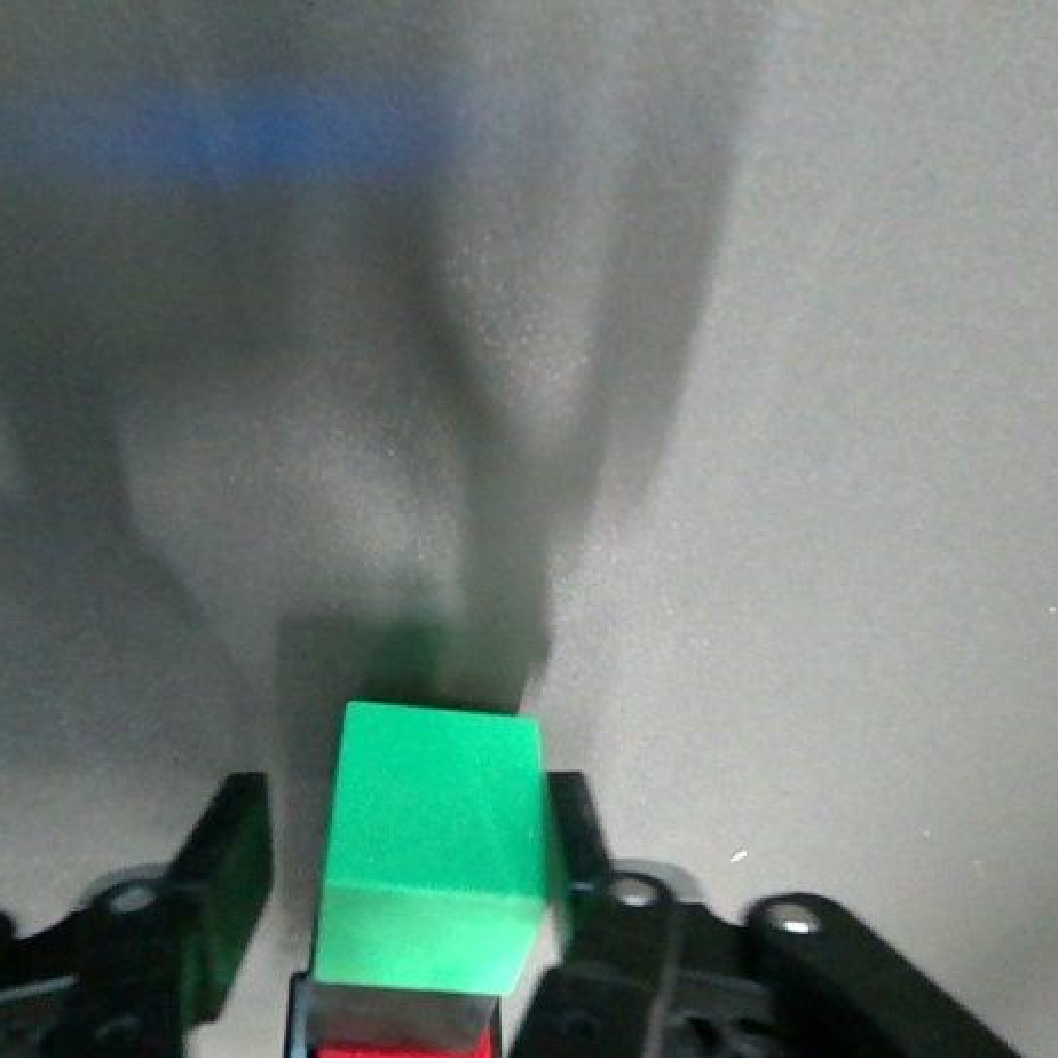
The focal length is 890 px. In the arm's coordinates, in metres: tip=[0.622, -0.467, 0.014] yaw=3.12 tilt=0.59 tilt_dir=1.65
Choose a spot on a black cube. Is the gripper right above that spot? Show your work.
Black cube: at (401, 1015)
Going straight down, the gripper lands at: (407, 858)
Gap right in the picture ≈ -0.003 m
Gap up in the picture ≈ -0.011 m
Picture right, in the arm's axes = (cos(yaw), sin(yaw)) = (cos(3.12), sin(3.12)) = (-1.000, 0.022)
Picture up, in the arm's axes = (-sin(yaw), cos(yaw)) = (-0.022, -1.000)
Move = gap right × picture right + gap up × picture up = -0.003 × (-1.000, 0.022) + (-0.011) × (-0.022, -1.000) = (0.003, 0.011) m
Goal = tip + move = (0.622, -0.467) + (0.003, 0.011) = (0.625, -0.456) m
Length of the move = √(0.003² + 0.011²) = 0.011 m
Lined up (within 0.02 m)? 0.011 < 0.02, so yes
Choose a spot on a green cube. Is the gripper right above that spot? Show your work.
Green cube: at (436, 834)
Going straight down, the gripper lands at: (407, 858)
Gap right in the picture ≈ 0.005 m
Gap up in the picture ≈ 0.028 m
Picture right, in the arm's axes = (cos(yaw), sin(yaw)) = (cos(3.12), sin(3.12)) = (-1.000, 0.022)
Picture up, in the arm's axes = (-sin(yaw), cos(yaw)) = (-0.022, -1.000)
Move = gap right × picture right + gap up × picture up = 0.005 × (-1.000, 0.022) + 0.028 × (-0.022, -1.000) = (-0.006, -0.028) m
Goal = tip + move = (0.622, -0.467) + (-0.006, -0.028) = (0.616, -0.495) m
Length of the move = √((-0.006)² + (-0.028)²) = 0.029 m
Lined up (within 0.02 m)? 0.029 ≥ 0.02, so no
